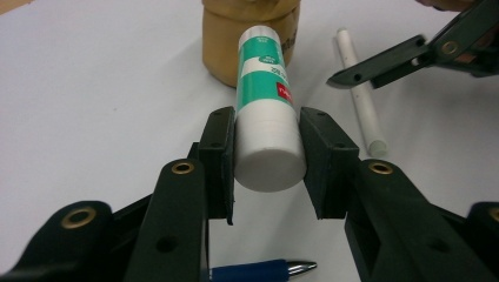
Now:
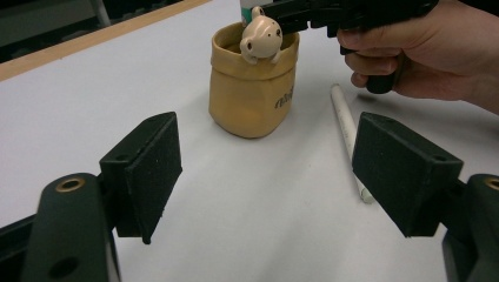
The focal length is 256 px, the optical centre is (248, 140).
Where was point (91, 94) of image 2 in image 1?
[70, 44]
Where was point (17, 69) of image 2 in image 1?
out of view
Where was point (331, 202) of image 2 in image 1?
hidden
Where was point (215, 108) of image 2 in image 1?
[210, 57]
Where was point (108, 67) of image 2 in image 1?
[87, 13]
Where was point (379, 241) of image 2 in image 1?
hidden
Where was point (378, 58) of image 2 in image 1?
out of view
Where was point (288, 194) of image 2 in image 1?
hidden
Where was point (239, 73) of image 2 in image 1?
[235, 13]
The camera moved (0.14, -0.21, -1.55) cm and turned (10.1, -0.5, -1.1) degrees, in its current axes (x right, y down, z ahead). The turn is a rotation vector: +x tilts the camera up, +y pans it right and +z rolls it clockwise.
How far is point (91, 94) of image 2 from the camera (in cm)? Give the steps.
Match in image 1: (70, 44)
Lens distortion: small
Without the rotation = (70, 44) rotated by (-10.1, 0.5, 1.1) degrees = (83, 90)
Parallax in x = 83 - 91 = -8 px, too small to triangulate
Estimated depth ≈ 28.1 cm
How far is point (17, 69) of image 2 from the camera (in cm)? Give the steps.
Match in image 1: out of view, so can't triangulate
Estimated depth ≈ 35.0 cm
